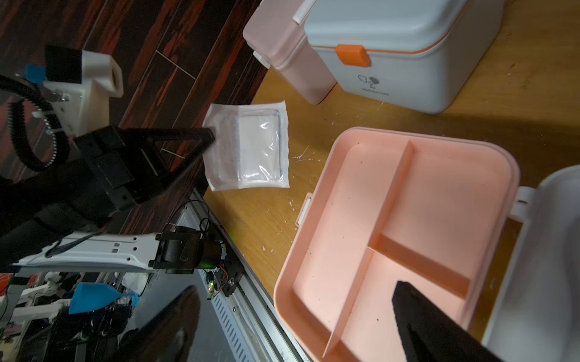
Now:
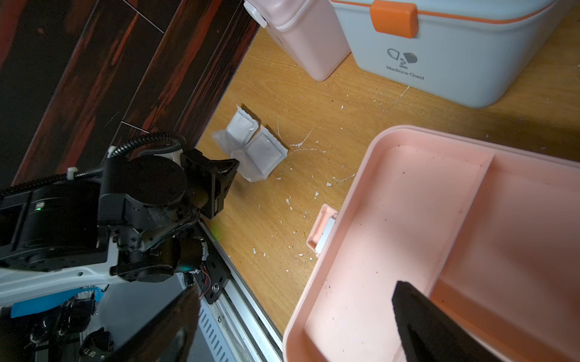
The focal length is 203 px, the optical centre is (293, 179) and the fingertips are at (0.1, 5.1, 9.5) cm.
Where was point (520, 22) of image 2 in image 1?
[428, 51]
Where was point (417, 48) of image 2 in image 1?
[376, 73]
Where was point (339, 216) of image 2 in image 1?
[313, 195]
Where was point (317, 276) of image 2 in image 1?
[299, 243]
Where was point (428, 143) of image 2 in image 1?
[372, 138]
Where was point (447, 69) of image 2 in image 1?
[401, 86]
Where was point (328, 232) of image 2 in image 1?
[306, 208]
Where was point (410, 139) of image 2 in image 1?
[361, 137]
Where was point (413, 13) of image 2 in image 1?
[362, 51]
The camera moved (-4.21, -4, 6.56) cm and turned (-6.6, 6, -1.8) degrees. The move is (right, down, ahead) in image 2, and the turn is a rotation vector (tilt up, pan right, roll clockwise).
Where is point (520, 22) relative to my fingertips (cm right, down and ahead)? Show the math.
Same point in image 1: (428, 51)
Lens distortion: small
With the camera's turn undone = (428, 51) rotated by (6.6, -6, 1.8) degrees = (413, 30)
Disparity in x = 413 - 520 = -107 px
Pixels from centre = 413 - 293 = 120 px
Depth = (focal length * move right - pixels from centre * move ahead) / disparity = (203 * (-4.21) - 120 * 6.56) / (-107) = (-854.63 - 787.2) / (-107) = -1641.83 / (-107) = 15.3 cm
Right of the camera ~ 17.2 cm
Down from the camera ~ -11.1 cm
From the fingertips = (right, down, depth) - fingertips = (17.2, -11.1, 15.3) - (0.1, 5.1, 9.5) = (17.1, -16.2, 5.8) cm
Would the fingertips close on that exact spot? no
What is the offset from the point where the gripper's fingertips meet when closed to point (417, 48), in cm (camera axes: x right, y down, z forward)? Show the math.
Same point in image 1: (376, 73)
Lens distortion: small
With the camera's turn undone = (376, 73) rotated by (6.6, -6, 1.8) degrees = (361, 49)
Disparity in x = 361 - 417 = -56 px
Pixels from centre = 361 - 293 = 68 px
Depth = (focal length * move right - pixels from centre * move ahead) / disparity = (203 * (-4.21) - 68 * 6.56) / (-56) = (-854.63 - 446.08) / (-56) = -1300.71 / (-56) = 23.2 cm
Right of the camera ~ 14.2 cm
Down from the camera ~ -14.0 cm
From the fingertips = (right, down, depth) - fingertips = (14.2, -14.0, 23.2) - (0.1, 5.1, 9.5) = (14.1, -19.1, 13.7) cm
Would the fingertips close on that exact spot? no
